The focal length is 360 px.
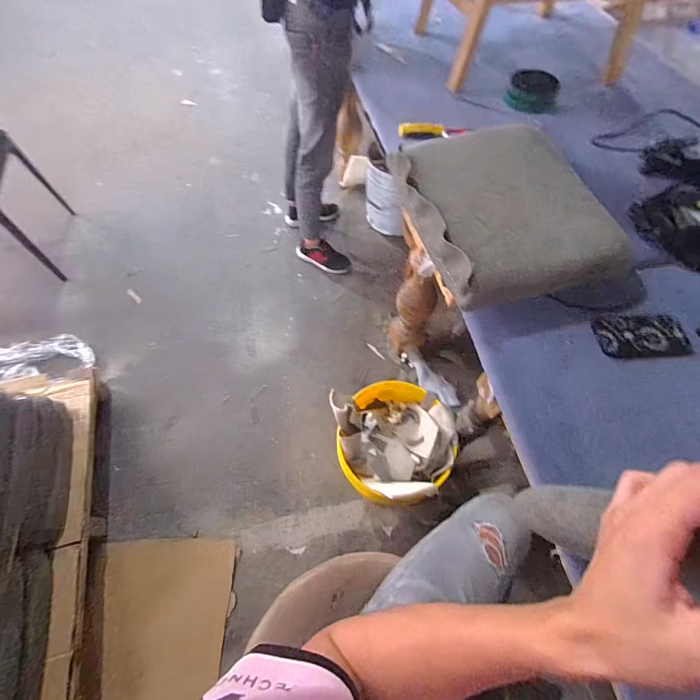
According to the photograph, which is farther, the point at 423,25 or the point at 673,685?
the point at 423,25

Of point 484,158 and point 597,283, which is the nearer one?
point 597,283

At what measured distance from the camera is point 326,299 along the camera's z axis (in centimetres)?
157.7

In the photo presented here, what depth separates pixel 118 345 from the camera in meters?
1.468

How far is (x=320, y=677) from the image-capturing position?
1.009 ft

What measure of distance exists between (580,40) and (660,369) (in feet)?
4.142

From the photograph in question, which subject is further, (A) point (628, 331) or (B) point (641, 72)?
(B) point (641, 72)

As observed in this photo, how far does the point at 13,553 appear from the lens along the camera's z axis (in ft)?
3.298

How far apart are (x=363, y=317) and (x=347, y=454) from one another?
2.379 ft

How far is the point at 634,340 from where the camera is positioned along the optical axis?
665mm

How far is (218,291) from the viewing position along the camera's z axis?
1.645 m

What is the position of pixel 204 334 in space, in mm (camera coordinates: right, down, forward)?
(-603, -63, 1514)

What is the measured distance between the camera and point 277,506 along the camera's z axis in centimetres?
125.7

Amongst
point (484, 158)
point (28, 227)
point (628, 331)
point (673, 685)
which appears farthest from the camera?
point (28, 227)

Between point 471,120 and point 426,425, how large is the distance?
876 millimetres

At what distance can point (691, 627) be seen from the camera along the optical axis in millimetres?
183

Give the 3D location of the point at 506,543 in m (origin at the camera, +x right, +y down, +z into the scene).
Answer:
(0.266, 0.327, 0.616)

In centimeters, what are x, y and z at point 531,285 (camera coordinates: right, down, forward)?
(33.5, -11.9, 67.2)

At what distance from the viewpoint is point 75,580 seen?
42.89 inches

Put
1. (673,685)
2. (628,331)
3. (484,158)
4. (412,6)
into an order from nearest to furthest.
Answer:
(673,685) → (628,331) → (484,158) → (412,6)

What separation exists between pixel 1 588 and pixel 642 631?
1.428m

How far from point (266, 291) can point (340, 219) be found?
0.610 meters

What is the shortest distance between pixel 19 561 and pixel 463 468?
1325 millimetres
